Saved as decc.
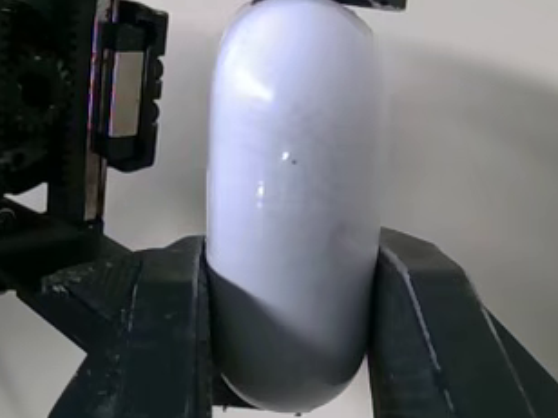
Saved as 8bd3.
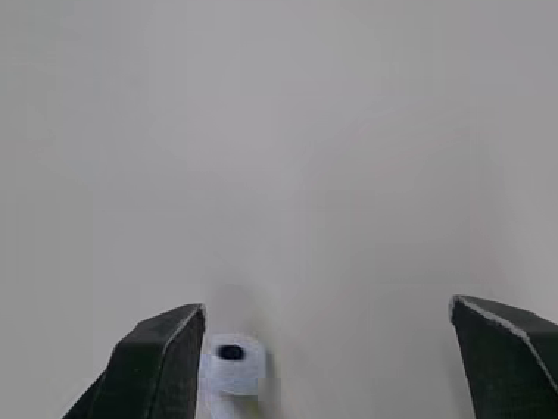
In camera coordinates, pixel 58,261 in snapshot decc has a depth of 14.1 cm.
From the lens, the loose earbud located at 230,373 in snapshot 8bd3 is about 11.5 cm away.
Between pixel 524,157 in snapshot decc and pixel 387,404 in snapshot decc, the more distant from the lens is pixel 524,157 in snapshot decc.
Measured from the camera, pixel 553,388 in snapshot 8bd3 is 6.5 cm away.
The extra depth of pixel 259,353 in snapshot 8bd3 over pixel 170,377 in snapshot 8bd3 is 4.4 cm.
